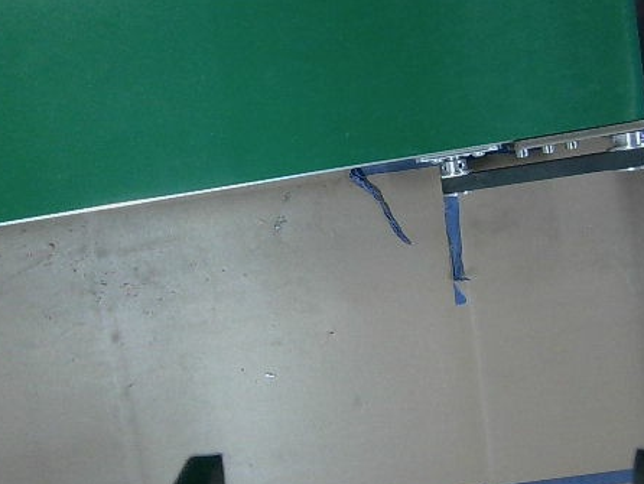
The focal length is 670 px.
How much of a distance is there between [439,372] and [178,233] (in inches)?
8.10

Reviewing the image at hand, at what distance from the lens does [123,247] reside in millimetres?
480

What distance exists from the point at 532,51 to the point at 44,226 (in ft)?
1.13

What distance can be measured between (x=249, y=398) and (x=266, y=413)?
17 mm

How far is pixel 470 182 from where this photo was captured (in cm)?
40.4

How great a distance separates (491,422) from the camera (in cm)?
46.7

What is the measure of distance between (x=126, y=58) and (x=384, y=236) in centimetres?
19.7

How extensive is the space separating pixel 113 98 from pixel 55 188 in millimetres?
63

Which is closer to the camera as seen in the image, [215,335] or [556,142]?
[556,142]

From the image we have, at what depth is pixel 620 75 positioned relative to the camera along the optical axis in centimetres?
36.2

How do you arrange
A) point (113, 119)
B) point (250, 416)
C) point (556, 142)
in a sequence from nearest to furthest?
point (556, 142) → point (113, 119) → point (250, 416)

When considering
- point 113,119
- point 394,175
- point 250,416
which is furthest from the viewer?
point 250,416

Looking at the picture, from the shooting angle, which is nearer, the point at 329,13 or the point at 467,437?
the point at 329,13

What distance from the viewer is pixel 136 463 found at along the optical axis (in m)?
0.50

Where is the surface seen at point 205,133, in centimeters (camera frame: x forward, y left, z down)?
(39.1, 6.6, -6.2)

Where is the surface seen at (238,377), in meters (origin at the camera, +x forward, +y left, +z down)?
(0.483, 0.058, 0.096)

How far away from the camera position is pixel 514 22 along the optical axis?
36.5cm

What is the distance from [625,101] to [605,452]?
0.25 metres

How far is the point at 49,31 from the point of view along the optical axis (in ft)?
1.30

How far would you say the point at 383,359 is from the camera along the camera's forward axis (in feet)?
1.54

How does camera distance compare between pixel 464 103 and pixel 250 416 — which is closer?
pixel 464 103

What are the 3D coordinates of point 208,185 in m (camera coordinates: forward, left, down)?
(0.395, 0.065, -0.033)

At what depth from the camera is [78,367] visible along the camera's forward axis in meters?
0.49
